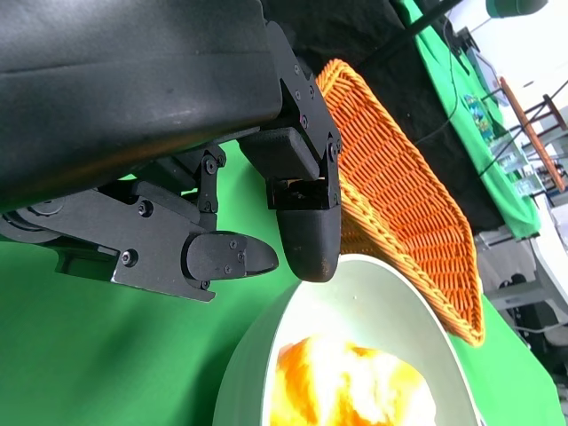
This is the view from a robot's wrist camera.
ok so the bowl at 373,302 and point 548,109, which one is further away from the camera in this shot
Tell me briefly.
point 548,109
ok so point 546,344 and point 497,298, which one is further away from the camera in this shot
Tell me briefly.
point 546,344
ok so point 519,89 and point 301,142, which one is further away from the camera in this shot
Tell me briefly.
point 519,89
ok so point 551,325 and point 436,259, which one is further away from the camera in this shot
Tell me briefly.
point 551,325
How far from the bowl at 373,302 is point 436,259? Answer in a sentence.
The distance is about 0.216m.
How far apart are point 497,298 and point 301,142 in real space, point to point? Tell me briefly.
Straight line: 1.433m.
